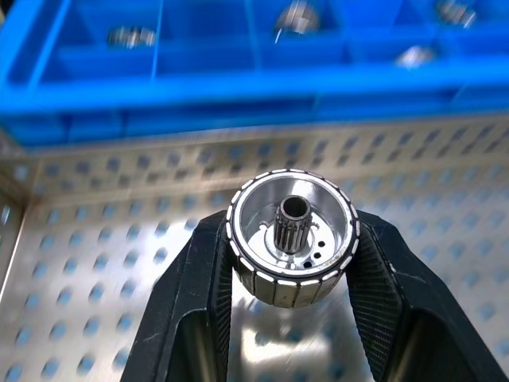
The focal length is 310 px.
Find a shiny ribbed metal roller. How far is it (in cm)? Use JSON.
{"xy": [294, 228], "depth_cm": 7.6}
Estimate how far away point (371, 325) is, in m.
0.071
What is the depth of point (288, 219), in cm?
7.5
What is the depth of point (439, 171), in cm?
17.0
